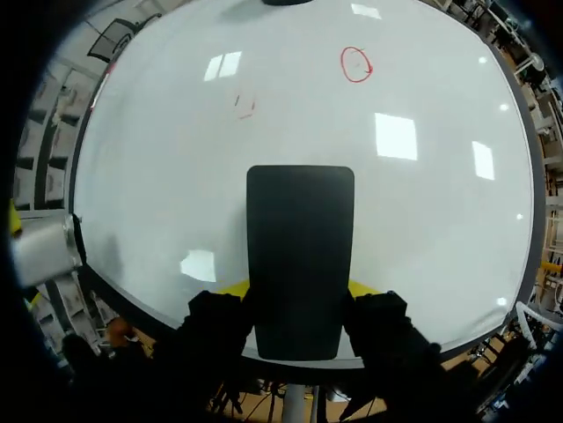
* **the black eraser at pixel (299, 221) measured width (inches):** 1.9
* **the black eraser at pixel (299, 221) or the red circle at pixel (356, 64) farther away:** red circle
